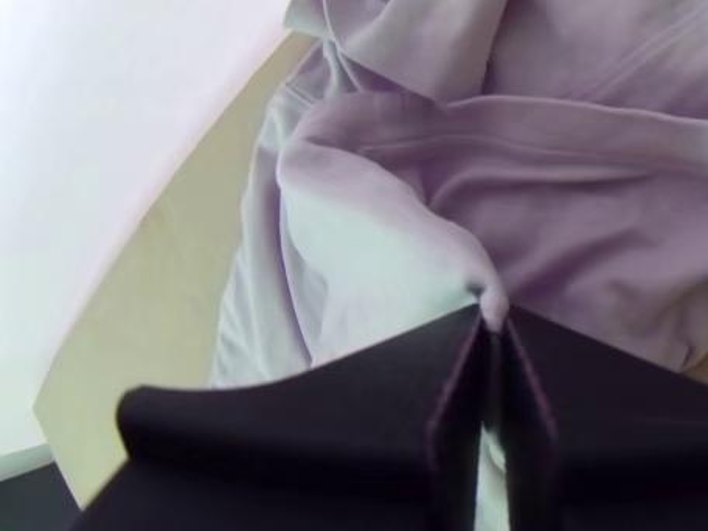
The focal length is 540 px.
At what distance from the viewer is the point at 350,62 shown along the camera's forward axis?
207mm

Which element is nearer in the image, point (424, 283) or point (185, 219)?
point (424, 283)

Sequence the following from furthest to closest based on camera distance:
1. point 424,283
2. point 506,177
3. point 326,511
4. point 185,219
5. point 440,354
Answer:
point 185,219, point 506,177, point 424,283, point 440,354, point 326,511

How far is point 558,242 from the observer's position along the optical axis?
0.583ft

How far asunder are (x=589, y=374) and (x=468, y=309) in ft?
0.134

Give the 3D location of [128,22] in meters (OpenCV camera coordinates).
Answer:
(-0.124, -0.115, 0.238)

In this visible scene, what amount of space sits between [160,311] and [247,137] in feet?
0.540

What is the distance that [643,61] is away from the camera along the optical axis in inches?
6.10

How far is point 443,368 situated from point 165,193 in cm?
33.2

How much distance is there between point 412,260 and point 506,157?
0.073 meters

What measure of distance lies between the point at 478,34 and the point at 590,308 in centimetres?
10.8

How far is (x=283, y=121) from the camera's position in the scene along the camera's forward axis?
25.1cm

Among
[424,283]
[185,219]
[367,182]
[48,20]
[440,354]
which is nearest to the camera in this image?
[440,354]

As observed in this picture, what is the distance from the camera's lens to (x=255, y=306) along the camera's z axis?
281 millimetres

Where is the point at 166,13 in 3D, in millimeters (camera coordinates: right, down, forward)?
(-105, -123, 245)

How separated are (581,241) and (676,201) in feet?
0.119

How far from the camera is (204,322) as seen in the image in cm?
35.2

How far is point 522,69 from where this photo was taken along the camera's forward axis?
0.604 feet

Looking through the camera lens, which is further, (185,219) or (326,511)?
(185,219)

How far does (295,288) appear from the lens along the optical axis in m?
0.257

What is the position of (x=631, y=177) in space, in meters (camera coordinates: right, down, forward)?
(0.092, -0.028, 0.160)

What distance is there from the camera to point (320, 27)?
0.209 meters

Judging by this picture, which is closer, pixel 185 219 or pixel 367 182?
pixel 367 182
